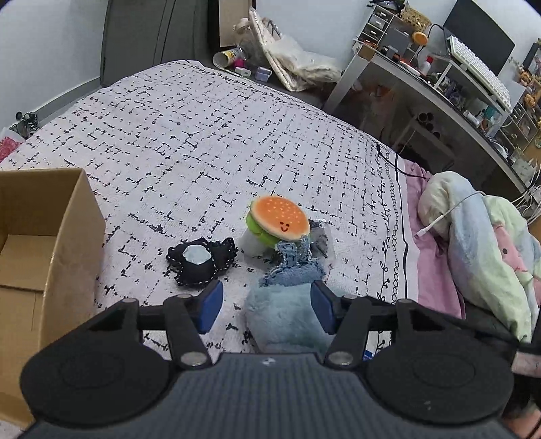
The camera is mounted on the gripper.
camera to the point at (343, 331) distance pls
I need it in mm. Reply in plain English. The point at (343, 331) appears at a camera distance of 73 millimetres.
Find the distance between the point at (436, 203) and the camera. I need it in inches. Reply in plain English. The z-distance from the camera to the point at (436, 203) is 16.5 inches.
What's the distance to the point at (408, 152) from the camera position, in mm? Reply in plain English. The point at (408, 152) appears at a camera distance of 921 millimetres.
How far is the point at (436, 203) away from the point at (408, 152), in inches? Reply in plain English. Measured in 3D, the distance from the point at (436, 203) to the point at (408, 152) is 24.8 inches.
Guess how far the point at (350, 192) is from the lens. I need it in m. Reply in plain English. The point at (350, 192) has a depth from the camera of 0.389 metres.
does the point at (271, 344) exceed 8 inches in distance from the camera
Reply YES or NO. NO
